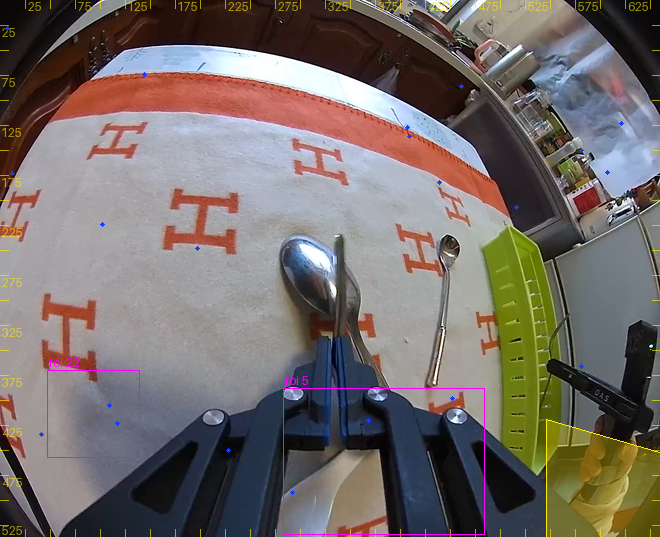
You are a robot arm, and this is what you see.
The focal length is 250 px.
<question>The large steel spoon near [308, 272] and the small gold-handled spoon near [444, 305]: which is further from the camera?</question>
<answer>The small gold-handled spoon.</answer>
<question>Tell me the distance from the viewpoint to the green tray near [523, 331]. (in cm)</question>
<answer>20.2cm.</answer>
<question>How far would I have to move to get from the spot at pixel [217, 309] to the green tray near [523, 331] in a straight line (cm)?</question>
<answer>27.5cm.</answer>
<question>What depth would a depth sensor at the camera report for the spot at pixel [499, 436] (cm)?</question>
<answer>19.0cm.</answer>
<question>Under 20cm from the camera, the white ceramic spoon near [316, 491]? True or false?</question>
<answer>True.</answer>
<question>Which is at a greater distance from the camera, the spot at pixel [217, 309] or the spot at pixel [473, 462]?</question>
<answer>The spot at pixel [217, 309].</answer>
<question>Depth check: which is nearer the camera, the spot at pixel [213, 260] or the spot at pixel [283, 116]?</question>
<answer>The spot at pixel [213, 260].</answer>
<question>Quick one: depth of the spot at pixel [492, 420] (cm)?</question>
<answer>19.2cm.</answer>
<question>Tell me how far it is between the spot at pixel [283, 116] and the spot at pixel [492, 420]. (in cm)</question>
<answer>36.6cm.</answer>
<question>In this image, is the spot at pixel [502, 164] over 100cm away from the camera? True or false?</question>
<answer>False.</answer>
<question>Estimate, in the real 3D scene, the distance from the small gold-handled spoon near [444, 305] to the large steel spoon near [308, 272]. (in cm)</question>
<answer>12.7cm.</answer>
